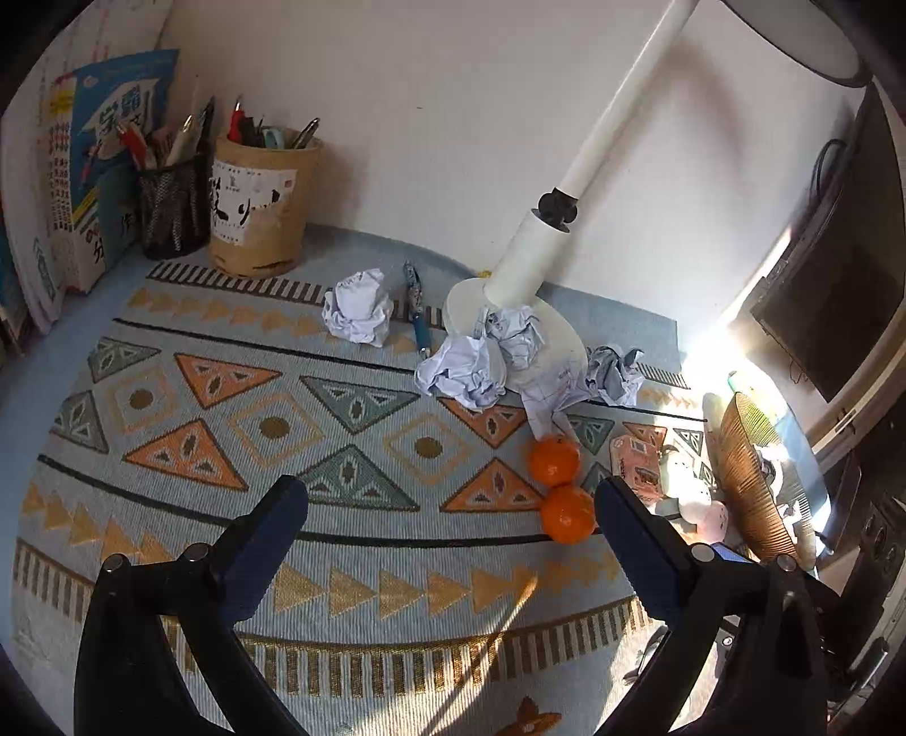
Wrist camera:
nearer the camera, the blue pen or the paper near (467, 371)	paper
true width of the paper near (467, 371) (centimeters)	5.5
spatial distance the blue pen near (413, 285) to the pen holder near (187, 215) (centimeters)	24.2
